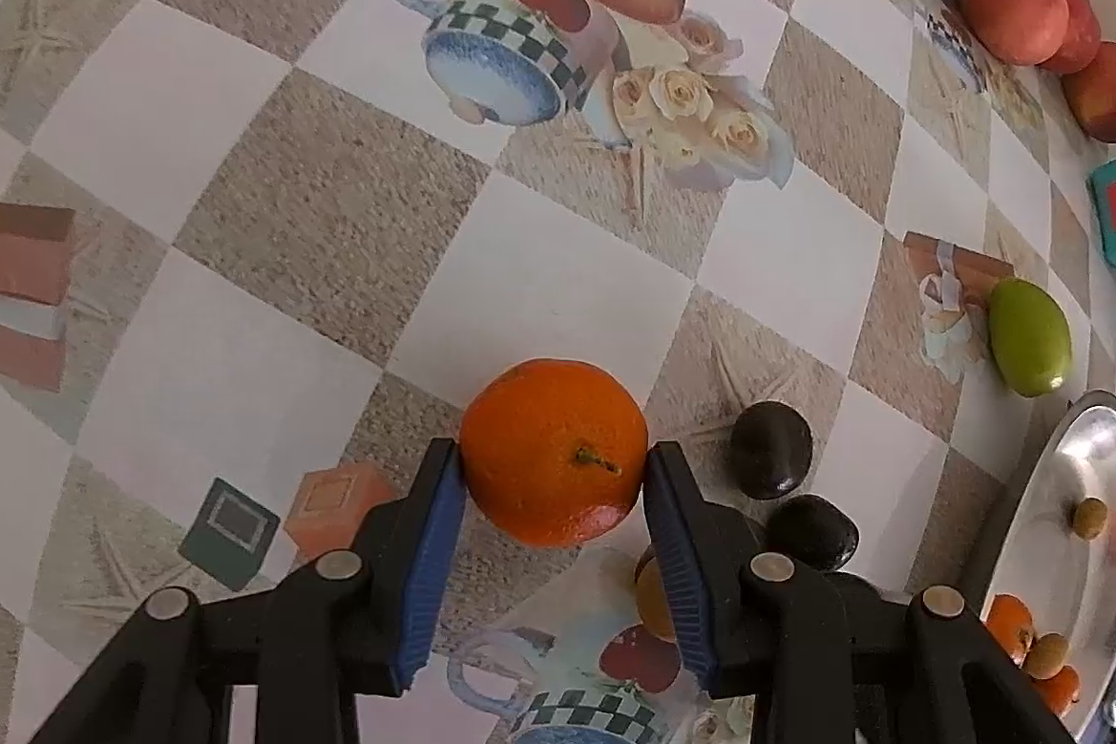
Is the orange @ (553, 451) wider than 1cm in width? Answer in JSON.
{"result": true}
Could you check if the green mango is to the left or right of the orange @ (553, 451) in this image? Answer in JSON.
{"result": "right"}
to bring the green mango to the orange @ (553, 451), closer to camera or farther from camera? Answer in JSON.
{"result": "closer"}
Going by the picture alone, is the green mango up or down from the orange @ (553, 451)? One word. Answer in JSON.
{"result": "up"}
